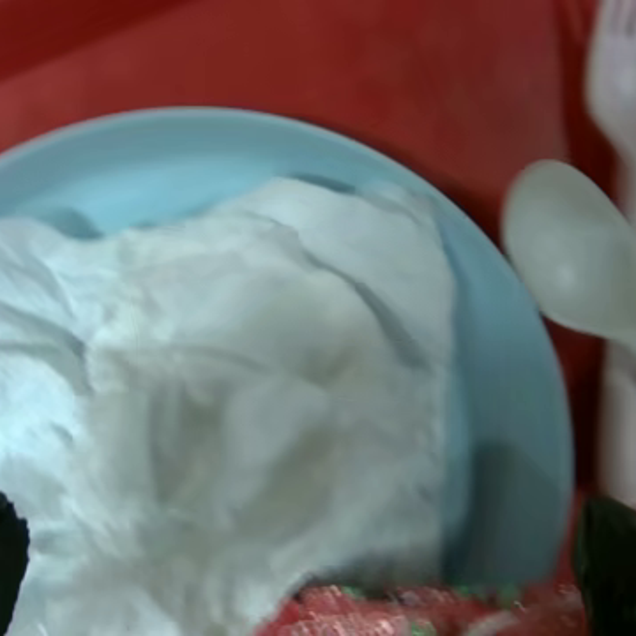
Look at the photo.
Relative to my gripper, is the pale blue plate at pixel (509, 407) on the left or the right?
right
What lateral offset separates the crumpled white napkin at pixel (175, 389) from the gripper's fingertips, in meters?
0.031 meters left
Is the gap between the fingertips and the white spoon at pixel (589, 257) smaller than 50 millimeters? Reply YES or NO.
NO
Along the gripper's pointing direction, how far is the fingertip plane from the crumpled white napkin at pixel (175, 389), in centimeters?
5.3 centimeters
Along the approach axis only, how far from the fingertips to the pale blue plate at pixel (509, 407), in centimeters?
5.9 centimeters
